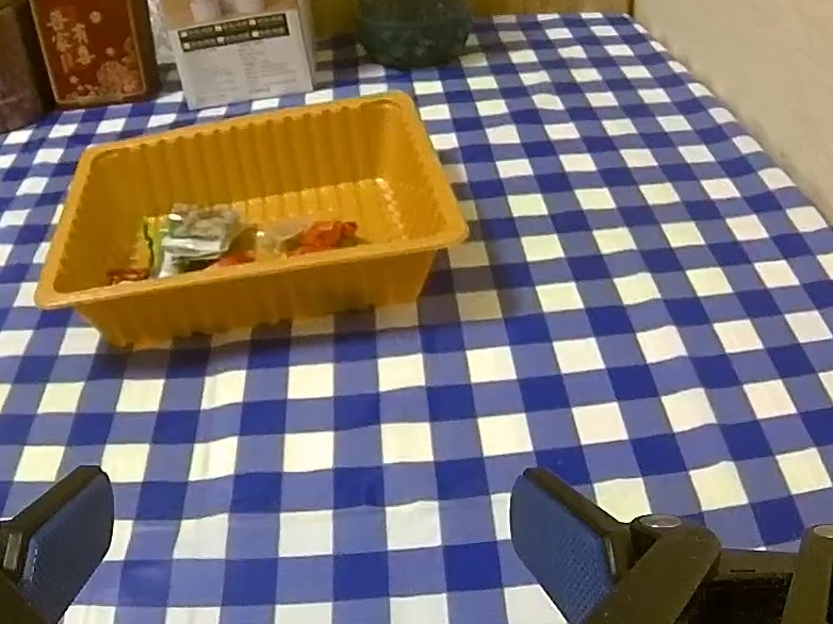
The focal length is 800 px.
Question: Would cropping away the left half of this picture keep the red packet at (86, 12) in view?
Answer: no

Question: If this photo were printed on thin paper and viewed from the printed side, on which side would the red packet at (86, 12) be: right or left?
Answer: left

